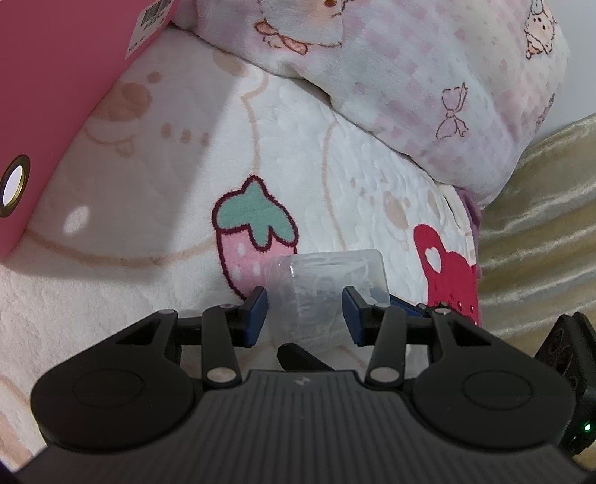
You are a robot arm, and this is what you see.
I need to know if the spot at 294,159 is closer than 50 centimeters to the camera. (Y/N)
Y.
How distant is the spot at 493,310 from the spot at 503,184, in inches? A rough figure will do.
Around 14 inches.
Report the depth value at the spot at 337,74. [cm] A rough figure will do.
It's 22 centimeters away.
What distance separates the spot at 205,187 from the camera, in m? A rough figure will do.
Around 0.15 meters.
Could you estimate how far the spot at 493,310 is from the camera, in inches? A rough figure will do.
Around 22 inches.
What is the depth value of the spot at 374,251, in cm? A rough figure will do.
The depth is 19 centimeters.
